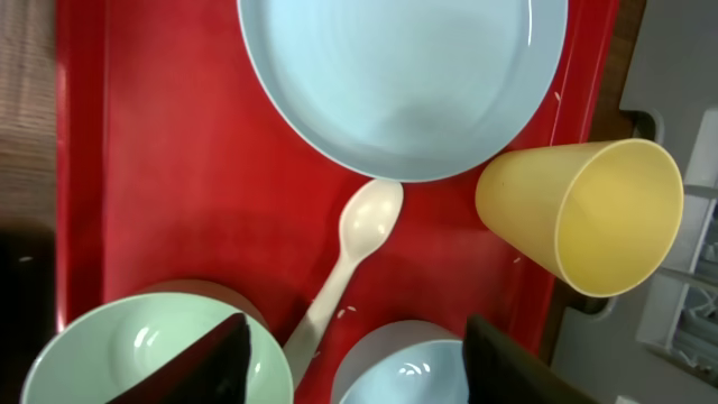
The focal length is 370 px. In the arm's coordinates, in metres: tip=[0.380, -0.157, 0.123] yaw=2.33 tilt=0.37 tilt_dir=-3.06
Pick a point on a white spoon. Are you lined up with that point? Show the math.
White spoon: at (370, 213)
Going straight down, the gripper lands at: (306, 223)
Gap right in the image ~ 0.037 m
Gap up in the image ~ 0.007 m
Image right, in the arm's axes = (cos(yaw), sin(yaw)) = (cos(2.33), sin(2.33)) = (-0.688, 0.725)
Image up, in the arm's axes = (-sin(yaw), cos(yaw)) = (-0.725, -0.688)
Move = gap right * image right + gap up * image up = 0.037 * (-0.688, 0.725) + 0.007 * (-0.725, -0.688) = (-0.031, 0.022) m
Goal = tip + move = (0.380, -0.157) + (-0.031, 0.022) = (0.349, -0.135) m
Distance to move = sqrt((-0.031)**2 + 0.022**2) = 0.038 m
Lined up (within 0.02 m)? 0.038 >= 0.02, so no
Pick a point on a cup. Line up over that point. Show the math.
Cup: at (579, 202)
Going straight down, the gripper lands at: (306, 223)
Gap right in the image ~ 0.164 m
Gap up in the image ~ 0.014 m
Image right, in the arm's axes = (cos(yaw), sin(yaw)) = (cos(2.33), sin(2.33)) = (-0.688, 0.725)
Image up, in the arm's axes = (-sin(yaw), cos(yaw)) = (-0.725, -0.688)
Move = gap right * image right + gap up * image up = 0.164 * (-0.688, 0.725) + 0.014 * (-0.725, -0.688) = (-0.123, 0.109) m
Goal = tip + move = (0.380, -0.157) + (-0.123, 0.109) = (0.257, -0.048) m
Distance to move = sqrt((-0.123)**2 + 0.109**2) = 0.164 m
Lined up before the move (within 0.02 m)? 0.164 >= 0.02, so no
